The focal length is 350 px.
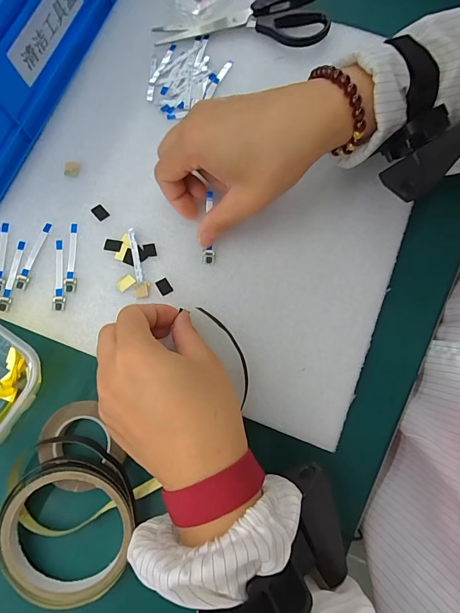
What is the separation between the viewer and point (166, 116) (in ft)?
1.05

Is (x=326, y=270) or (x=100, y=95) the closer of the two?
(x=326, y=270)

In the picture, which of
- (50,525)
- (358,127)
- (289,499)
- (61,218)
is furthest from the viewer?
(61,218)

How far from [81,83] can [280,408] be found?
345 millimetres

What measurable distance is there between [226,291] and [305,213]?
0.10m

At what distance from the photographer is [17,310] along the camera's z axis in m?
0.28

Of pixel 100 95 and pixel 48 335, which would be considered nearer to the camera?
pixel 48 335

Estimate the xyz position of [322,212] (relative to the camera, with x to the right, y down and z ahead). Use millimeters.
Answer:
(81, -82, 307)

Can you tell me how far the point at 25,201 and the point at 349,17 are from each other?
0.40 meters

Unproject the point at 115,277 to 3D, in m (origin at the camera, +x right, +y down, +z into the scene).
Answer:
(-0.094, -0.024, 0.290)

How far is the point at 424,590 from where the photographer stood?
0.723 feet

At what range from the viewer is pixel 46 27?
0.970 feet

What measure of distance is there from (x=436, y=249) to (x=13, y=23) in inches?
15.04

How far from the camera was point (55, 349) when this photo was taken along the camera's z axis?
28.0 cm

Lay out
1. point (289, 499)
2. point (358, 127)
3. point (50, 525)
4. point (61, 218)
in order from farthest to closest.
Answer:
point (61, 218)
point (50, 525)
point (358, 127)
point (289, 499)

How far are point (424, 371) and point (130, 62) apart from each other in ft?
1.25

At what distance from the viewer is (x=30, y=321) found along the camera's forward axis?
28.2cm

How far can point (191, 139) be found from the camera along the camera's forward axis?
0.775 feet

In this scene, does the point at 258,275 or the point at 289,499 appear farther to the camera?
the point at 258,275

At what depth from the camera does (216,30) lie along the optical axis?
0.34 meters

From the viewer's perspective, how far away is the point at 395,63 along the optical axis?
221mm

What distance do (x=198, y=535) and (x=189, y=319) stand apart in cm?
14.1

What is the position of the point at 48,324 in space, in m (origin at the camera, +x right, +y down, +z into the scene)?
(-0.145, 0.014, 0.282)
